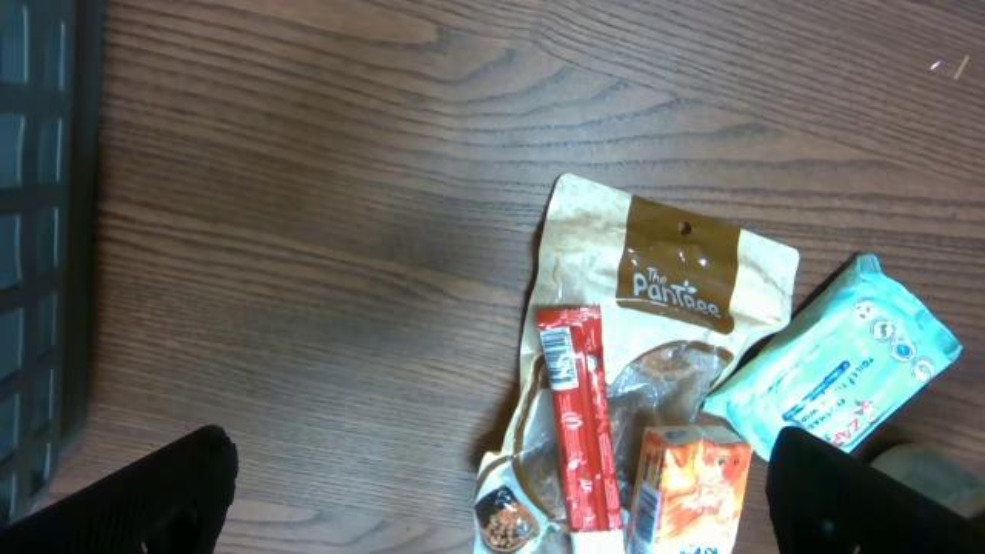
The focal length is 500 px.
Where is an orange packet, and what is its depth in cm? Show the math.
Pixel: (696, 459)
Edges: (637, 484), (742, 499)
Size in pixels = √((742 − 637)² + (499 − 484)²) = 106 px
Physical size ≈ 5.3 cm
Distance from the camera = focal length × physical size ÷ size in pixels = 500 × 5.3 ÷ 106 = 25.0 cm
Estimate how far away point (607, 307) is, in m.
0.261
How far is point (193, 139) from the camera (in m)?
0.246
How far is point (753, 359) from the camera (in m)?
0.303
